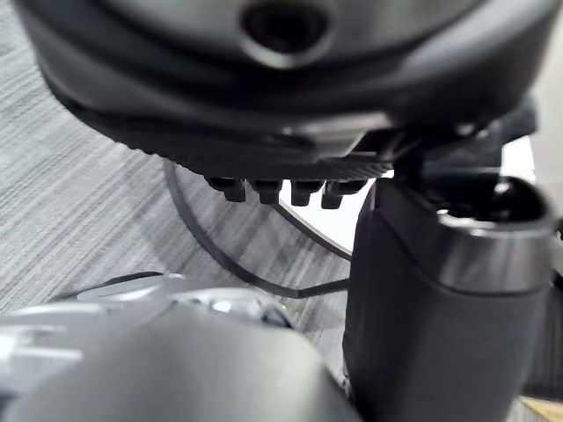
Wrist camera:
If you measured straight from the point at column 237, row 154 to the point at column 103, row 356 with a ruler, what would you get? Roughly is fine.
Roughly 11 cm.
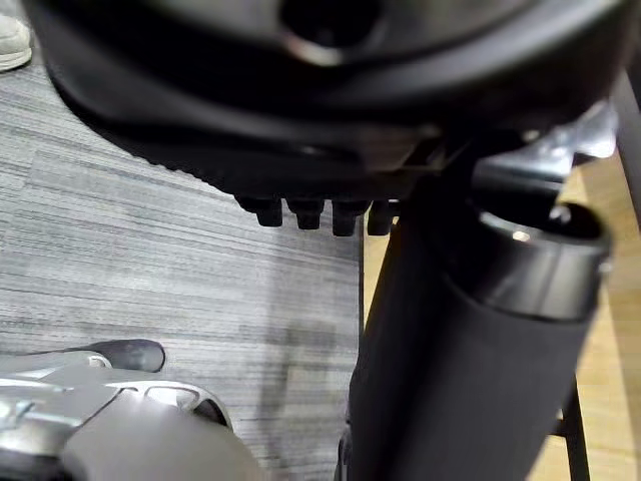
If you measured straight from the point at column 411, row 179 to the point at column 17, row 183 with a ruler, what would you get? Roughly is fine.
Roughly 74 cm.
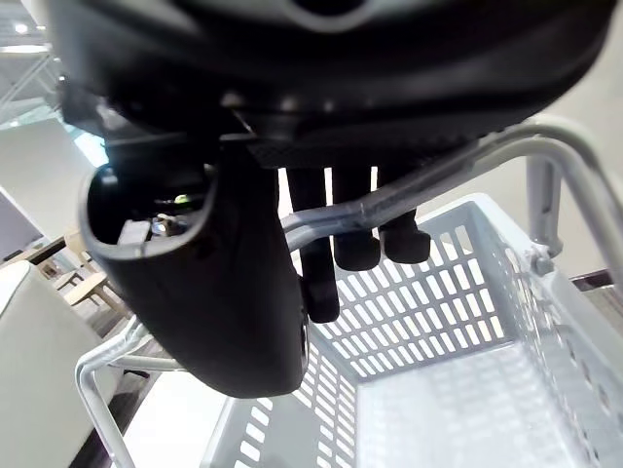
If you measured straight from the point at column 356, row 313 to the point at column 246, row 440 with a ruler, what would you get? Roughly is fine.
Roughly 16 cm.
